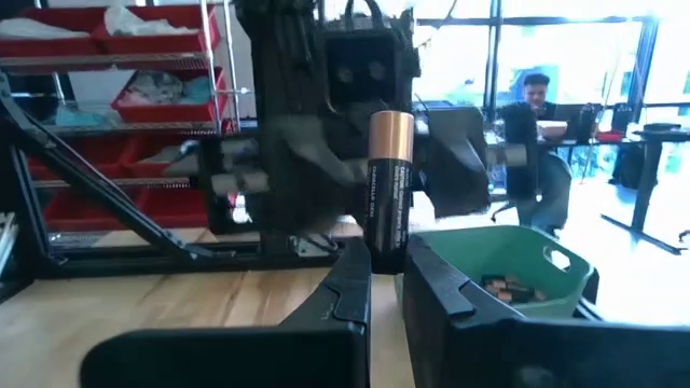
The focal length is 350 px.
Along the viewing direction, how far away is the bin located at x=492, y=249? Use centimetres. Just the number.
48.0

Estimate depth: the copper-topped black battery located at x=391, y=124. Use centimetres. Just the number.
10.4

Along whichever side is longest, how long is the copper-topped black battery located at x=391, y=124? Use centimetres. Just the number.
4.8

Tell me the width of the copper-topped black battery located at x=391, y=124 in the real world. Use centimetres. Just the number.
1.3

